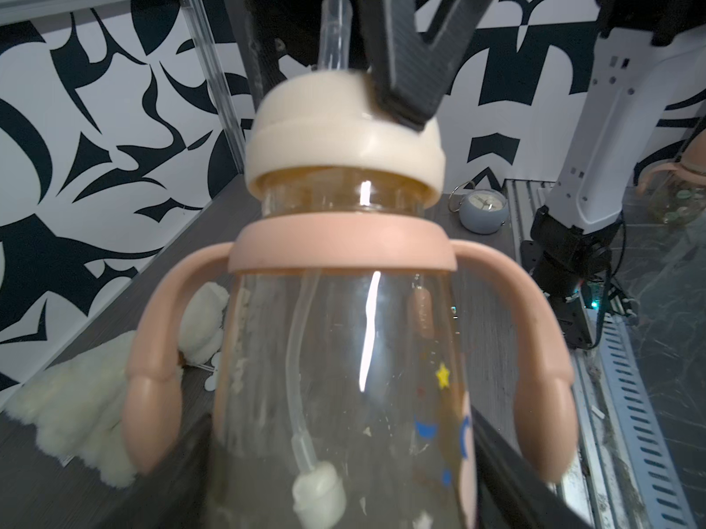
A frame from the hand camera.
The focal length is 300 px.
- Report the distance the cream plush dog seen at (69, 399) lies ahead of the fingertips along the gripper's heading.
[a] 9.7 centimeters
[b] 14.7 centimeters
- [b] 14.7 centimeters
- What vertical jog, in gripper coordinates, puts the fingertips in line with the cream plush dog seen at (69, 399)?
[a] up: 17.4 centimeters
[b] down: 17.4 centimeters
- [b] down: 17.4 centimeters
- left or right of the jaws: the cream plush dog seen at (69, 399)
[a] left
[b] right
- [a] left
